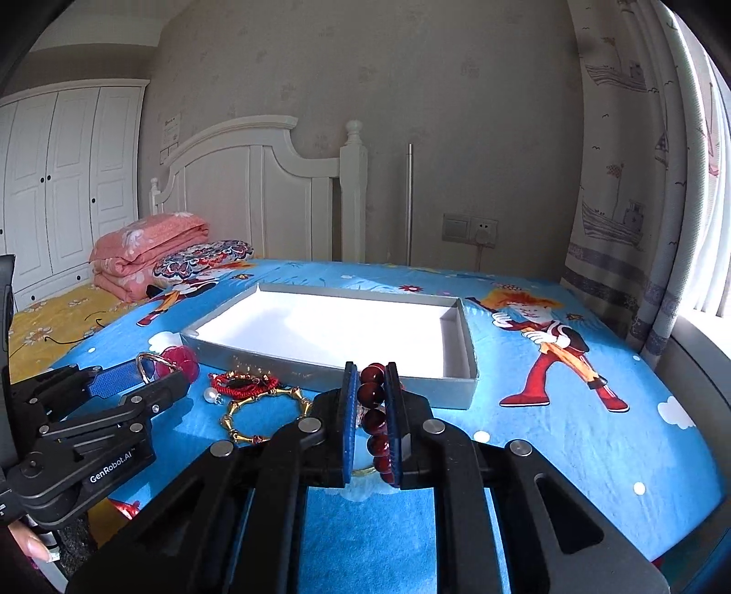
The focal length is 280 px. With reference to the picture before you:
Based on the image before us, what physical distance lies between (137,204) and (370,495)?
2542 mm

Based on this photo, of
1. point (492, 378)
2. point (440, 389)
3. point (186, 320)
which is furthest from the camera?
point (186, 320)

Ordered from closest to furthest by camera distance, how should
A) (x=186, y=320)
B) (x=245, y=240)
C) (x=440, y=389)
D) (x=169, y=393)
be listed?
(x=169, y=393), (x=440, y=389), (x=186, y=320), (x=245, y=240)

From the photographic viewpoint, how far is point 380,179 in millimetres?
890

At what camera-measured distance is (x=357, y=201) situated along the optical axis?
886 millimetres

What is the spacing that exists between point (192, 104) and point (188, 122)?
117 millimetres

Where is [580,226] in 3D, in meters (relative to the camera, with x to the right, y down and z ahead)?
(0.494, -0.176, 0.500)

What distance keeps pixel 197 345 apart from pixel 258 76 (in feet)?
4.30

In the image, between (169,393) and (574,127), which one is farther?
(574,127)

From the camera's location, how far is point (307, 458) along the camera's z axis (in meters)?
0.06

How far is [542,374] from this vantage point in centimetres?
24.6

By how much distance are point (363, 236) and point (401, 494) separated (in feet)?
2.88

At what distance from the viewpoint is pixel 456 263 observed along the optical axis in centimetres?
88.8

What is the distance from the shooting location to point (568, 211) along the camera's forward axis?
26.85 inches

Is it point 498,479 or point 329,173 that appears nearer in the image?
point 498,479

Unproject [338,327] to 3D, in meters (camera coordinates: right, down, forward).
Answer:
(-0.035, 0.031, 0.337)

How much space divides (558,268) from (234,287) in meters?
0.91

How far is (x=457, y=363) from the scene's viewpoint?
0.27 meters

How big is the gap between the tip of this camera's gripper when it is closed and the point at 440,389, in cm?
10.1

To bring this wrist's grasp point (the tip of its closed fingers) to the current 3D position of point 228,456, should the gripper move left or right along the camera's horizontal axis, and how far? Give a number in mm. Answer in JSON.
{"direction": "left", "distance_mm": 36}

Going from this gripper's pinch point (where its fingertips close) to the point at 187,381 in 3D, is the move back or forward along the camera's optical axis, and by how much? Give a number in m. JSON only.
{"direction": "forward", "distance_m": 0.025}

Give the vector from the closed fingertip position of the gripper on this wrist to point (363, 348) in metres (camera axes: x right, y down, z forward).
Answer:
(-0.005, 0.013, 0.167)

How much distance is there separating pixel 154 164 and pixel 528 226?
225.4cm

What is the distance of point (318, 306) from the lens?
0.38m

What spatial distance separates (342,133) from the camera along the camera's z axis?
88.2 centimetres

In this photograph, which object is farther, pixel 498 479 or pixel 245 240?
pixel 245 240

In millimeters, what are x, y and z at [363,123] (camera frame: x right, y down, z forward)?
(-13, -622, 839)
